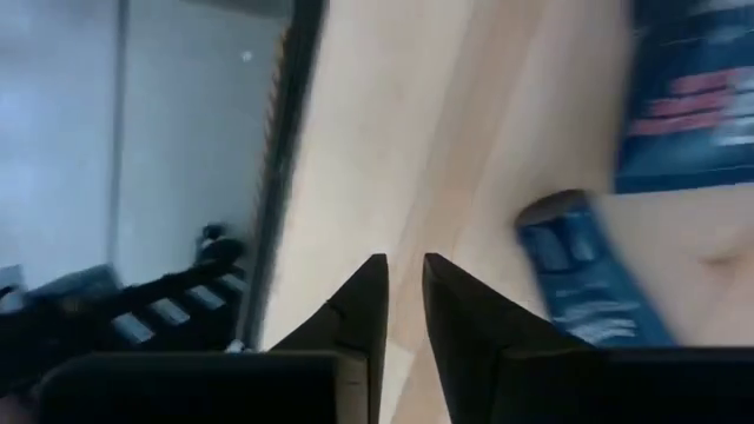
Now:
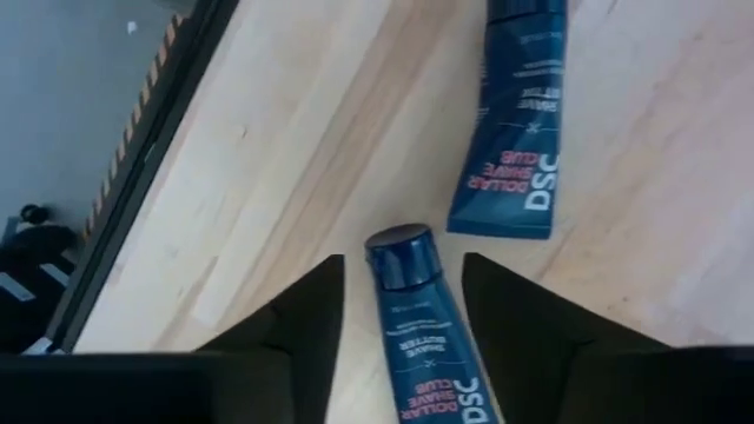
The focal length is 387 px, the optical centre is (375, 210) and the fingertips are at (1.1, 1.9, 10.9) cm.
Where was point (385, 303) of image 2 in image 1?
[548, 285]
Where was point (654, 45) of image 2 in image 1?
out of view
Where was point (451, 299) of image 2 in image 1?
[630, 275]
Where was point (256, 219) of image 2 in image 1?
[389, 215]
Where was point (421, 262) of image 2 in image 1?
[585, 236]
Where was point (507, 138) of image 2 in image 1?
[681, 60]
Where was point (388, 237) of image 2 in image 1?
[538, 214]
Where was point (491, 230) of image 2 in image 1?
[670, 183]
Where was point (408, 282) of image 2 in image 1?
[572, 259]
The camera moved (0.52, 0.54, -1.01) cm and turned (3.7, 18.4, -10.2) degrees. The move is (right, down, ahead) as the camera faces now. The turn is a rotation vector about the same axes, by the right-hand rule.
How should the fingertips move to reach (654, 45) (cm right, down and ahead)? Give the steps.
Same point in image 1: out of view, so can't triangulate
Depth by eye ~ 14.9 cm
Right of the camera ~ 10.9 cm
Down from the camera ~ -6.5 cm
Offset = (right, down, depth) - fingertips = (10.9, -6.5, 14.9) - (1.1, 1.9, 10.9) = (9.8, -8.4, 4.0) cm
Between the fingers? no
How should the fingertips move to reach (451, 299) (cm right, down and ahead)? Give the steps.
Same point in image 1: (630, 275)
Lens distortion: small
Corrected for the turn = (630, 275) rotated by (-3.7, -18.4, 10.2) degrees = (466, 320)
Disparity in y = 320 - 299 = 21 px
Pixels from centre = 320 - 210 = 110 px
Depth = (focal length * move down - pixels from centre * move ahead) / disparity = (387 * 0.54 - 110 * (-1.01)) / 21 = (208.98 - (-111.1)) / 21 = 320.08 / 21 = 15.2 cm
Right of the camera = (x - centre x) * depth / focal length = (451 - 375) * 15.2 / 387 = 3.0 cm
Down from the camera = (y - centre y) * depth / focal length = (299 - 210) * 15.2 / 387 = 3.5 cm
Offset = (right, down, depth) - fingertips = (3.0, 3.5, 15.2) - (1.1, 1.9, 10.9) = (1.9, 1.6, 4.3) cm
Between the fingers? no
